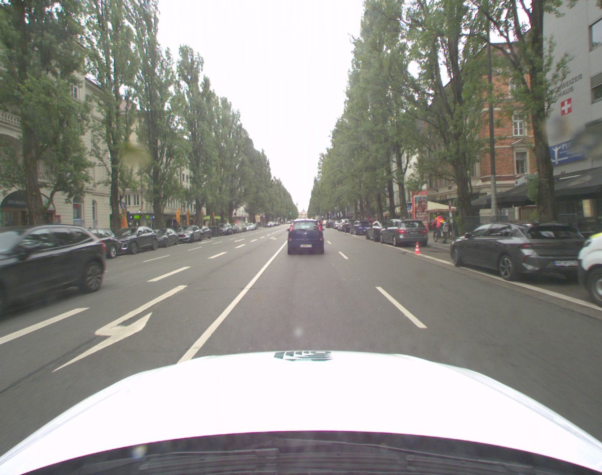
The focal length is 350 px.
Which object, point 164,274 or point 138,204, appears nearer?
point 164,274

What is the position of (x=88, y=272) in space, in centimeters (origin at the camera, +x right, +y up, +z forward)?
(-497, -80, 816)

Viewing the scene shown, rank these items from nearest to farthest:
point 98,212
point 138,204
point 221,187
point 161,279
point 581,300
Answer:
point 581,300, point 161,279, point 98,212, point 138,204, point 221,187

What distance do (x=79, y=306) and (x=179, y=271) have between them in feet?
14.8

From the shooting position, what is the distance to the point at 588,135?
2073 centimetres

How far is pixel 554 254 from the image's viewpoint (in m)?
7.82

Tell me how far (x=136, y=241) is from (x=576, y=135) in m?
28.1

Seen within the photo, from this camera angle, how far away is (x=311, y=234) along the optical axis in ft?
49.7

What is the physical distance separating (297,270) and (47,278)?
6.19 metres

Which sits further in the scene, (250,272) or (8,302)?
(250,272)

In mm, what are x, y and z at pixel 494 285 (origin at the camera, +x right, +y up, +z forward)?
(4352, -1044, 7998)

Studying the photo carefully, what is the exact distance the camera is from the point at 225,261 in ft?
45.3

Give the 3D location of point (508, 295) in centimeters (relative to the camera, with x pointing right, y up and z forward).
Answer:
(401, -110, 690)

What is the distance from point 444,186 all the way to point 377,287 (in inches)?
1552

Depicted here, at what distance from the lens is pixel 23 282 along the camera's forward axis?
630 centimetres

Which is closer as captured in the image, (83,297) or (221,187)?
(83,297)

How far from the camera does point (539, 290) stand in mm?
7338

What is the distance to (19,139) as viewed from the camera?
2219cm

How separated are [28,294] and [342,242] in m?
19.4

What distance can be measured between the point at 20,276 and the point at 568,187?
18290 millimetres

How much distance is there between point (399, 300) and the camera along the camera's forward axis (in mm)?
6500

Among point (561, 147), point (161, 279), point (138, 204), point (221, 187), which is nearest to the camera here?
point (161, 279)

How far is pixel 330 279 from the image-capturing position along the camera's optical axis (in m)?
9.05
